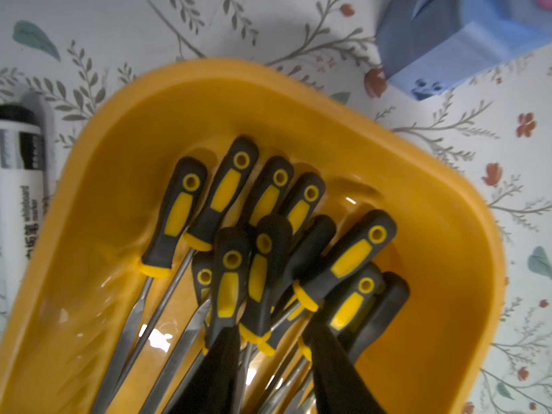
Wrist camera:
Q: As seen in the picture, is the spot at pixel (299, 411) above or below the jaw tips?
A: below
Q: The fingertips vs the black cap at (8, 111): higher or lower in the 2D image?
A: lower
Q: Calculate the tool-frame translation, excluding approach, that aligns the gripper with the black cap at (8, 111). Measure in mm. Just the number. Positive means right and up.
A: [-122, 77]
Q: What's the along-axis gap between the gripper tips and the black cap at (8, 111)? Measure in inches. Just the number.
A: 2.1
